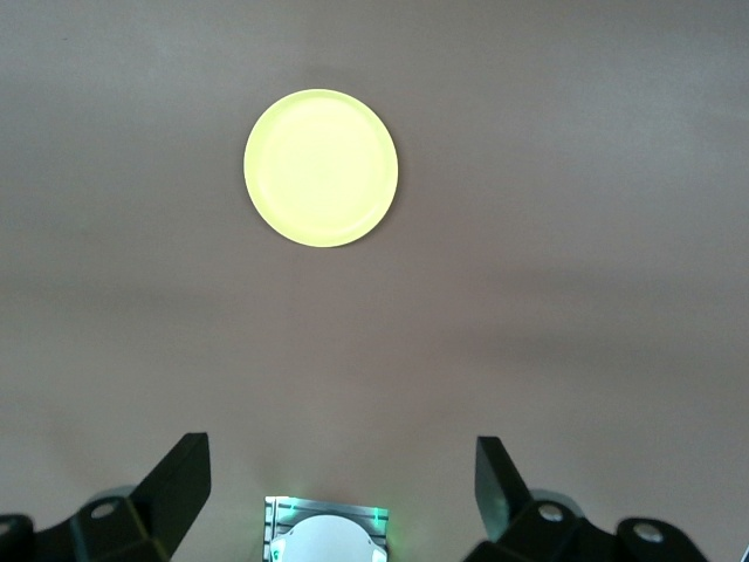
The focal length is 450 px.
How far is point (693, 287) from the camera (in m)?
0.589
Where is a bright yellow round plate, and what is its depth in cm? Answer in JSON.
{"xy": [321, 158], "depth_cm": 55.3}
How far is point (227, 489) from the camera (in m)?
0.701
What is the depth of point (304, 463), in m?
0.683
